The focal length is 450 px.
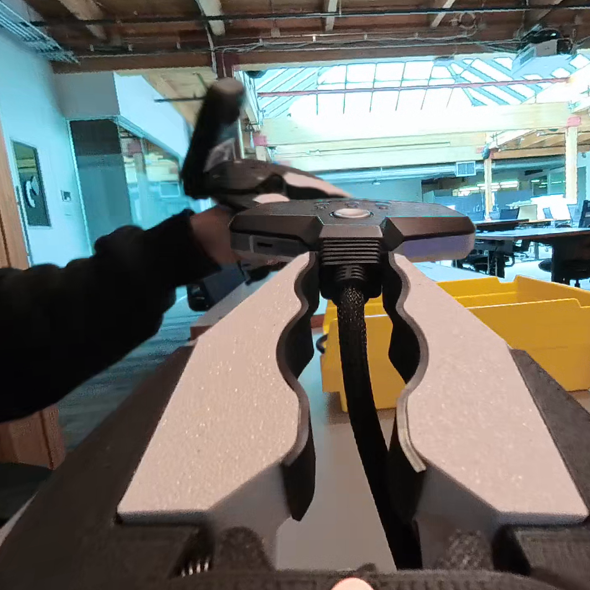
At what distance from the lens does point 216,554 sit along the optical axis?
0.196ft

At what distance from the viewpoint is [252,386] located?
0.085m

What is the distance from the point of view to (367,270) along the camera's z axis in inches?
5.55

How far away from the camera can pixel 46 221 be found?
4.924 metres

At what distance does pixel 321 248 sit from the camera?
149mm

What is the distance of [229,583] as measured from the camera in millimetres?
53

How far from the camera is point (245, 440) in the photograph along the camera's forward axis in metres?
0.075

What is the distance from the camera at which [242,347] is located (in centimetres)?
9.5
